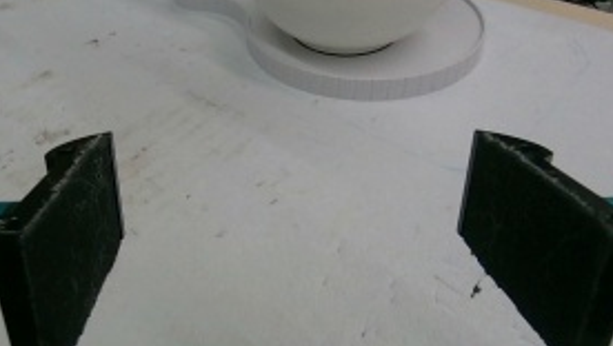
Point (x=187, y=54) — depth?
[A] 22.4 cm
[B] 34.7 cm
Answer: [B] 34.7 cm
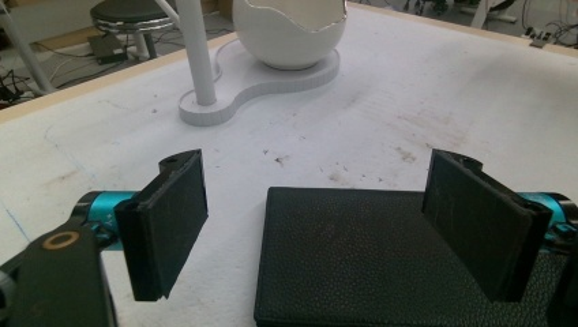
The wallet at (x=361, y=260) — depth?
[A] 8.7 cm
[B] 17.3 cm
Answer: [B] 17.3 cm
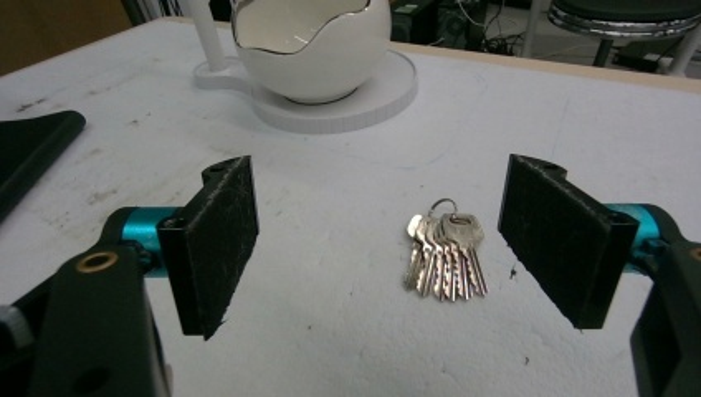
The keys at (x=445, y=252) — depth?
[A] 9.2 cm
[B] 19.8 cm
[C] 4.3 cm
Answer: [B] 19.8 cm
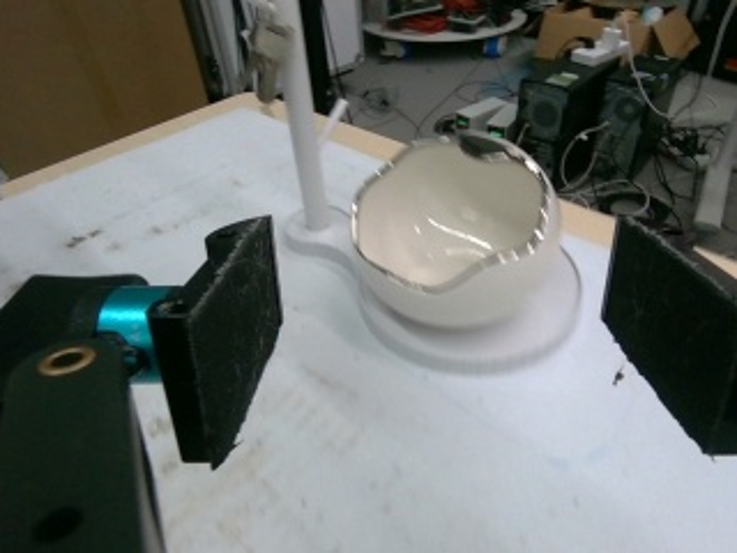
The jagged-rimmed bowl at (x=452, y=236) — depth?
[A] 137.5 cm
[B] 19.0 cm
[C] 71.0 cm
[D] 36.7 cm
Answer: [D] 36.7 cm
